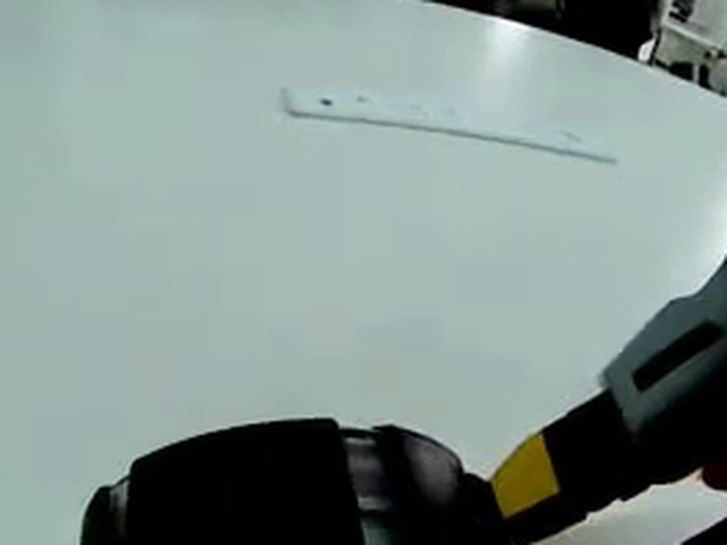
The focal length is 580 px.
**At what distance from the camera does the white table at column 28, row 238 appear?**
9 inches

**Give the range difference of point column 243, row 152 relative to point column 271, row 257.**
3 inches

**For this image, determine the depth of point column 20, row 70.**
15 inches

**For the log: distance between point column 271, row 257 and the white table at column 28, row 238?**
4 inches

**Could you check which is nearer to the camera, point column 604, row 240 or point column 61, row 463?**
point column 61, row 463

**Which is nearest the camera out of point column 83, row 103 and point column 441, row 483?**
point column 441, row 483

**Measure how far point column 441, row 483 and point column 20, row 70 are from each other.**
17 inches

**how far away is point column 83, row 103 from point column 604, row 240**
14 inches

